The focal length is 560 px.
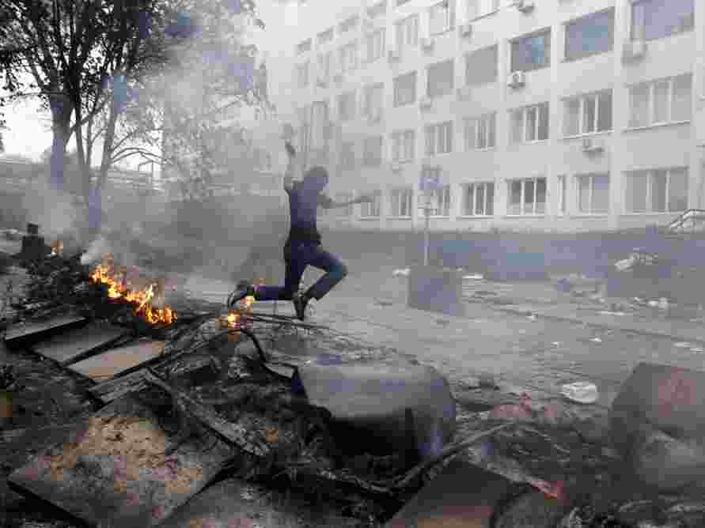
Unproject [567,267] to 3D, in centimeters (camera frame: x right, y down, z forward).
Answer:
(641, 11, 1672)

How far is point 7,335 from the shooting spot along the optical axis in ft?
18.9

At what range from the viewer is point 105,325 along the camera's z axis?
5.78 metres

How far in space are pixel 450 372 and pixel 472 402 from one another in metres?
0.87

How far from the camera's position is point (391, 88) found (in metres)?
25.4

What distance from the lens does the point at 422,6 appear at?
75.7ft

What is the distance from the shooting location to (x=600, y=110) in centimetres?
1745

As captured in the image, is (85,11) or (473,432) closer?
(473,432)

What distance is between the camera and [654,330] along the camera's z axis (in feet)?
27.3

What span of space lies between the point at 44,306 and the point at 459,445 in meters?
5.97

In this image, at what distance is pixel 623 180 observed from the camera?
54.5 ft

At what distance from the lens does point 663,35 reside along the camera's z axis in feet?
51.6

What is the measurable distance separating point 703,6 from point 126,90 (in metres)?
14.3

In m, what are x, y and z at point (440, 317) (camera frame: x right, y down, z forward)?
(1.23, 0.75, 7.87)

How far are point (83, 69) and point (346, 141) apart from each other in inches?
669

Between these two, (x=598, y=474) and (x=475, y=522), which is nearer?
(x=475, y=522)

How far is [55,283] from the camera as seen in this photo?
6.89 metres

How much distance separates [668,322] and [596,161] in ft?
29.9

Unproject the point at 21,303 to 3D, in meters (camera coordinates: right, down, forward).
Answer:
(-4.17, 0.50, 6.94)

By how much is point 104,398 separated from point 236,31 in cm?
907

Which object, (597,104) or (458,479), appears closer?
(458,479)

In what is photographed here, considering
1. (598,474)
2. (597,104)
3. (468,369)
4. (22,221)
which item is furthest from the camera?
(22,221)

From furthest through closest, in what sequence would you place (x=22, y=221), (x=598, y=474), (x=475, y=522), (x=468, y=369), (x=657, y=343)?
(x=22, y=221)
(x=657, y=343)
(x=468, y=369)
(x=598, y=474)
(x=475, y=522)
